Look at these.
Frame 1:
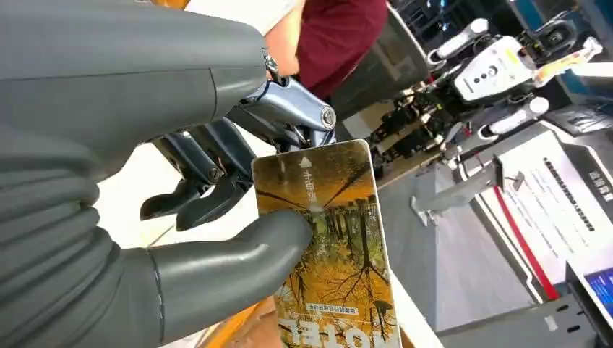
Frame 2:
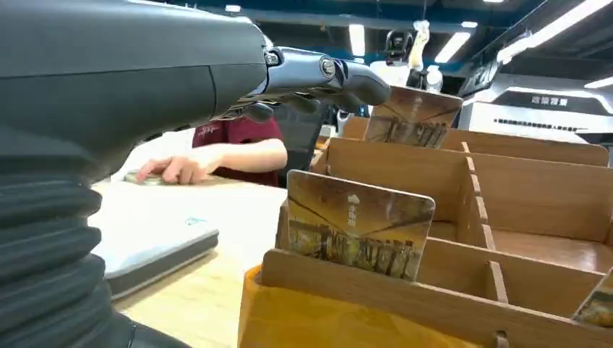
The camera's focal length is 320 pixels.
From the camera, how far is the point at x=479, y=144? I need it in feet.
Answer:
about 0.9 feet
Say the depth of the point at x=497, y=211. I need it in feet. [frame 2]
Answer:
about 0.8 feet
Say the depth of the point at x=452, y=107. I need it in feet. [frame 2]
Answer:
about 0.7 feet
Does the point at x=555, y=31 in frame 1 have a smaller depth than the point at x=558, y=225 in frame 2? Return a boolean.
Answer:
false
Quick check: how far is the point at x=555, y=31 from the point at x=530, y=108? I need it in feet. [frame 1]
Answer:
about 1.4 feet
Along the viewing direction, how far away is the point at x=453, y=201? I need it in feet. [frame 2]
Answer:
about 0.8 feet
